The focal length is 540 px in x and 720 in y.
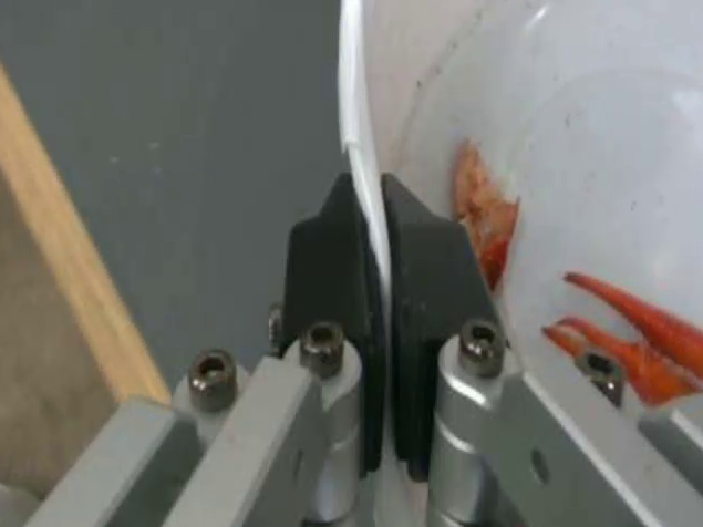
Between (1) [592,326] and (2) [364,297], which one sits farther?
(1) [592,326]

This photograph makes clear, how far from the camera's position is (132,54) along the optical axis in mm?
191

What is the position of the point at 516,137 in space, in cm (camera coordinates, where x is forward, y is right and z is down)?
(19.0, 5.8, -3.3)

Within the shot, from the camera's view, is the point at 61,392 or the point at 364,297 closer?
the point at 364,297

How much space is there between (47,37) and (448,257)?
167 millimetres

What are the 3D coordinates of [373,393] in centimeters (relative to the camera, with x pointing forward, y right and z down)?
(9.9, 0.4, 1.8)

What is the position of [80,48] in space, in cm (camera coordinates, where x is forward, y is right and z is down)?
(19.0, -10.1, -6.0)

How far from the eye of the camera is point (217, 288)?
0.588 feet

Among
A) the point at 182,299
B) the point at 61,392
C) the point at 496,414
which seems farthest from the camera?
the point at 61,392

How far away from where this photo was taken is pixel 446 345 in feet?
0.306

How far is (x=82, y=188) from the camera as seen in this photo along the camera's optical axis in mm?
181

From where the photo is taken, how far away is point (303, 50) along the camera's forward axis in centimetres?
19.5

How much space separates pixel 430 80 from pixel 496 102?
26mm

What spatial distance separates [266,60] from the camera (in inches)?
7.61

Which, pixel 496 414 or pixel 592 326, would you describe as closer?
pixel 496 414

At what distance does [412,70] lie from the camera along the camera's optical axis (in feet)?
0.577

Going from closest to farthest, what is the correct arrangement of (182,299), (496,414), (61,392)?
(496,414) → (182,299) → (61,392)

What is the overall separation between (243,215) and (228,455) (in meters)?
0.119

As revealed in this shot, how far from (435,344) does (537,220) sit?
10.7 centimetres

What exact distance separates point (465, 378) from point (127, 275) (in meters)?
0.130

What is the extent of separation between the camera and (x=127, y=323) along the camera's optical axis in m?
0.176

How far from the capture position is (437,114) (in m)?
0.184

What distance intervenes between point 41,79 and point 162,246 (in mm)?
68
